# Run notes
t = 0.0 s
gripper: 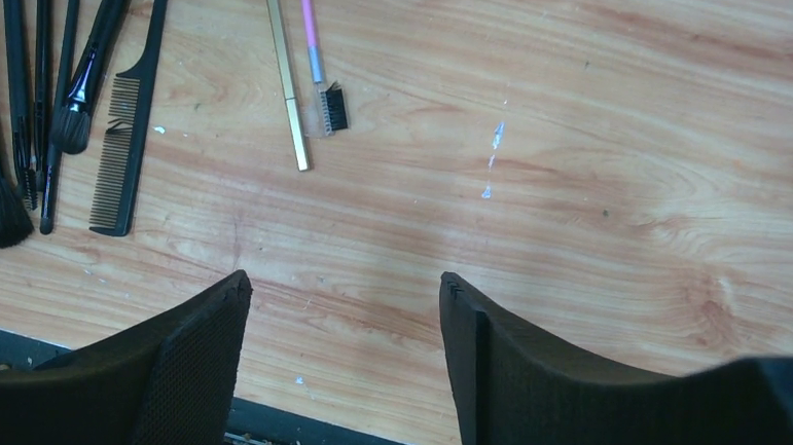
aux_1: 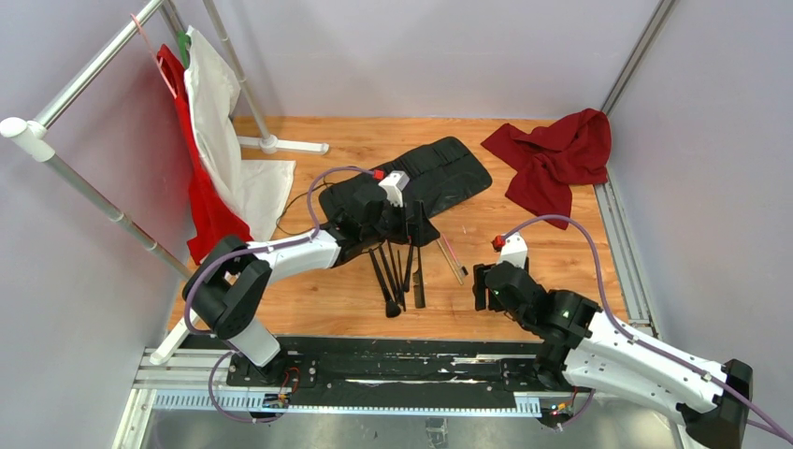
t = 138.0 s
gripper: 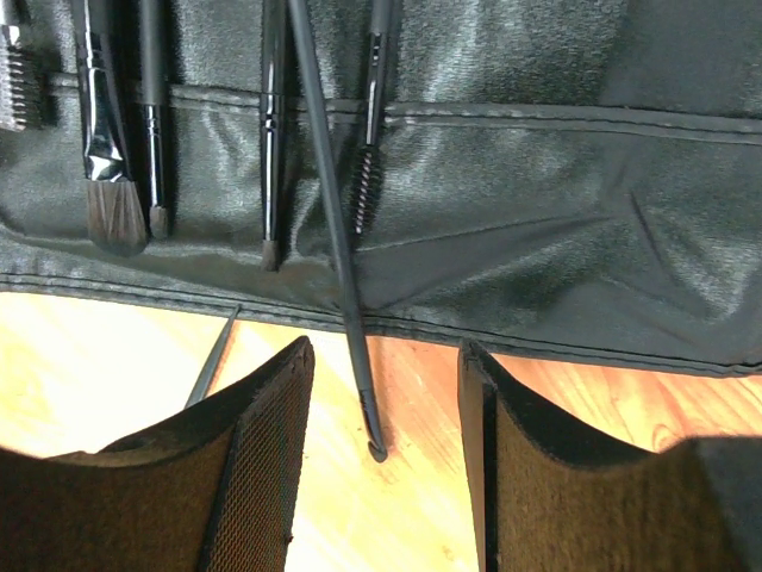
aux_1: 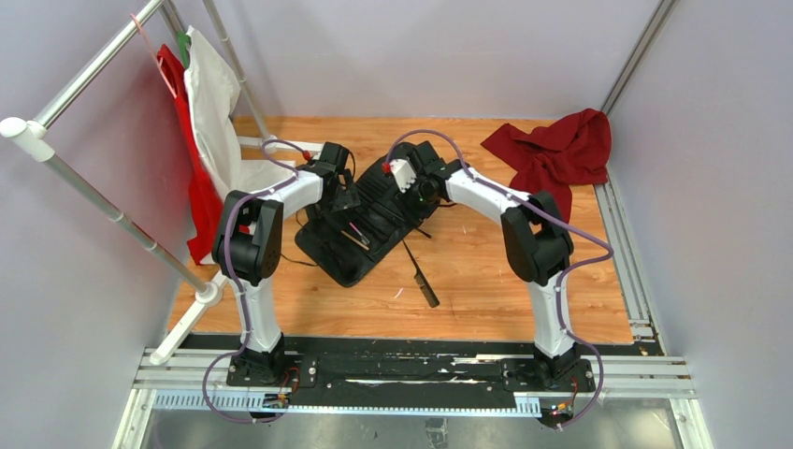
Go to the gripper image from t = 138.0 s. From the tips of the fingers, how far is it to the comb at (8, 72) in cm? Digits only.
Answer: 13.8
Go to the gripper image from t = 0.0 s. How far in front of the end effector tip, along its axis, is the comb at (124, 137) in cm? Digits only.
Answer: 12.2
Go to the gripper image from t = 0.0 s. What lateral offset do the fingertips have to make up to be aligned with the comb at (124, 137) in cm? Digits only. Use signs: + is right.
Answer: -13.2
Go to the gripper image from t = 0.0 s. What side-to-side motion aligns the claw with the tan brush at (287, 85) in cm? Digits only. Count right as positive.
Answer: -3.6
